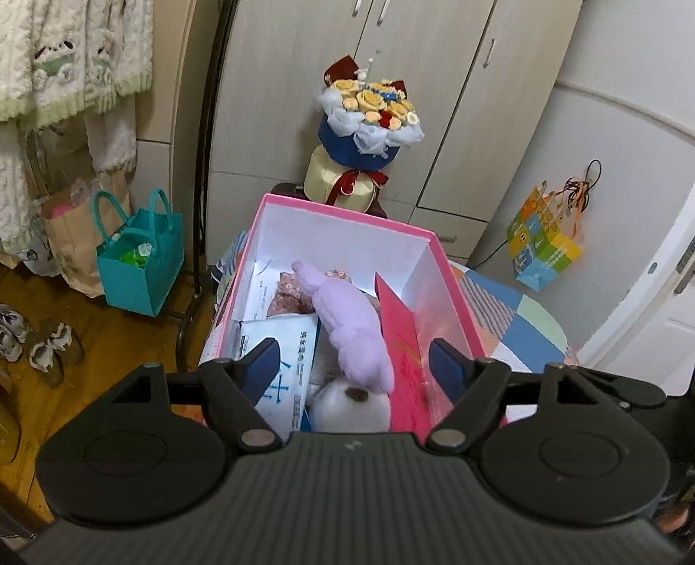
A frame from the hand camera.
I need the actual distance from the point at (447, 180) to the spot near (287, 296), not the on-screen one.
My estimate is 89.1 centimetres.
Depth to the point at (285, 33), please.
It's roughly 68.5 centimetres from the lens.
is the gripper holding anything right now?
no, it looks empty
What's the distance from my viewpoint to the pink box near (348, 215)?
The camera is 35.6 centimetres from the pink box near (348, 215).
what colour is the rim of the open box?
pink
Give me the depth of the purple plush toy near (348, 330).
23.0 centimetres.
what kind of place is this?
it looks like a room in a home, with tall pale cupboards and a wooden floor.
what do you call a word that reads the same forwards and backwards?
it's called a palindrome, like "level".
